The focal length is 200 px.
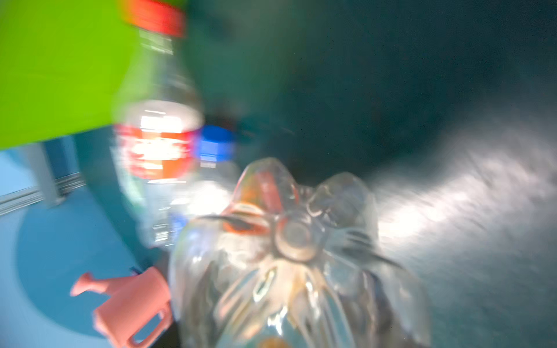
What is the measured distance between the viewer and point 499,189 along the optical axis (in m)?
0.10

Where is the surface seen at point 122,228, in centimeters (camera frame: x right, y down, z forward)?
(-46.8, 19.3, 58.1)

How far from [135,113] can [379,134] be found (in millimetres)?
187

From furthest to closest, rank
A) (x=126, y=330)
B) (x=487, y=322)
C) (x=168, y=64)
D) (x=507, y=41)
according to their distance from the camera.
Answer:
(x=126, y=330) > (x=168, y=64) > (x=487, y=322) > (x=507, y=41)

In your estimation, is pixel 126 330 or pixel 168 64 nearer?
pixel 168 64

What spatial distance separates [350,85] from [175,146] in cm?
14.7

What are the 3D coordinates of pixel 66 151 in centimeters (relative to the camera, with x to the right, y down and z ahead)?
(-61.4, -2.0, 56.1)

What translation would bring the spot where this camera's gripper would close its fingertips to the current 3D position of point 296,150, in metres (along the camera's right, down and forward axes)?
(0.014, -0.057, 0.059)

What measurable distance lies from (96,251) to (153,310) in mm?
299

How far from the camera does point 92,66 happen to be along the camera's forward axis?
0.16m

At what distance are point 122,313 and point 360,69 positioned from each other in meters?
0.59

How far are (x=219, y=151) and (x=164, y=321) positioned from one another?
1.669ft

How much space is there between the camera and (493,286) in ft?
0.36

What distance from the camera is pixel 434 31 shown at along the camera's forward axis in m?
0.09

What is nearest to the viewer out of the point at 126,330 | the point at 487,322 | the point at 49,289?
the point at 487,322

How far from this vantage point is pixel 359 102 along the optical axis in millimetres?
118

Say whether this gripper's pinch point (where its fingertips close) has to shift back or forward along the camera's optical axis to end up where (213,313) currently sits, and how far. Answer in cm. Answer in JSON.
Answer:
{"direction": "back", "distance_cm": 2.8}

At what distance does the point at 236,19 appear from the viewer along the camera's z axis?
146mm

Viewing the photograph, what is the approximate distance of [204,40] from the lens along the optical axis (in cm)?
16.9

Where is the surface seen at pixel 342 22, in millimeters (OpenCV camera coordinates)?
(35, -72, 110)

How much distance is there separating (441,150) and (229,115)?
15.8cm

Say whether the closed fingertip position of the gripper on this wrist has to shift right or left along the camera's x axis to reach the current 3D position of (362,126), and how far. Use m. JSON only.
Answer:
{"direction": "right", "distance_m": 0.052}

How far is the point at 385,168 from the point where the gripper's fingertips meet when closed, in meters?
0.09

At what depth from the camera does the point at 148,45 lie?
0.15m

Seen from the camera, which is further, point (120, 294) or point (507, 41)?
point (120, 294)

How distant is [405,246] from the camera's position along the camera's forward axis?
0.13 meters

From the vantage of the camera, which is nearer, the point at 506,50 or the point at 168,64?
the point at 506,50
